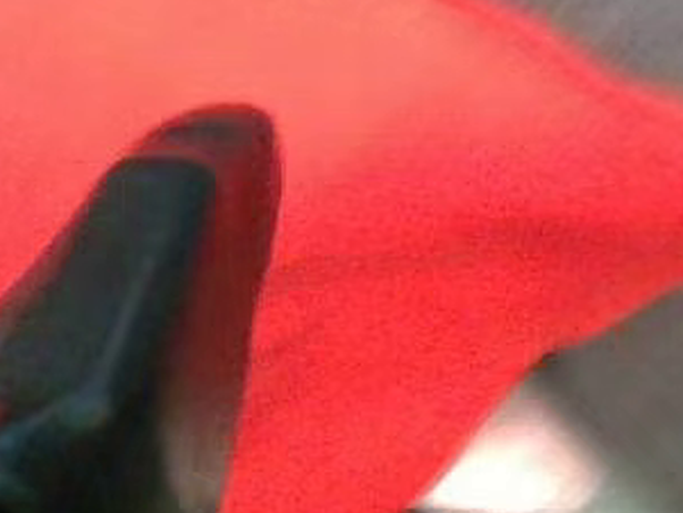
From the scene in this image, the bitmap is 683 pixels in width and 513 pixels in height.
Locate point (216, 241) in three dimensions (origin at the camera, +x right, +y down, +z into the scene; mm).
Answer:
(-10, -1, 73)

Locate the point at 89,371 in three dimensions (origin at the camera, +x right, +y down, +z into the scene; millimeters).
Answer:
(-16, 7, 60)

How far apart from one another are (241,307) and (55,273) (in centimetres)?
2.3

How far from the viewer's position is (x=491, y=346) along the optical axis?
192 mm

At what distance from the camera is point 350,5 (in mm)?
170

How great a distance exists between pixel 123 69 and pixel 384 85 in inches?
2.20

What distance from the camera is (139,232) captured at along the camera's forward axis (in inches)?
2.73

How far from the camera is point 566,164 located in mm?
157

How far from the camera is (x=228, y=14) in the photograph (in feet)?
0.585

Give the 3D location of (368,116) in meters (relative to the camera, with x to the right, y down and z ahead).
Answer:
(0.005, -0.026, 0.167)

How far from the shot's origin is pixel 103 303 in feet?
0.210

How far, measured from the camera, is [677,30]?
149 millimetres

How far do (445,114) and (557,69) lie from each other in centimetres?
2.1

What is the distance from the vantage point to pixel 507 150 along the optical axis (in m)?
0.160

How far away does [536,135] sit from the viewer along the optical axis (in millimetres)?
158

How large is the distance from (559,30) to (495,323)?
6.2 cm

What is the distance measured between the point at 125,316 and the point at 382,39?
11.5 centimetres
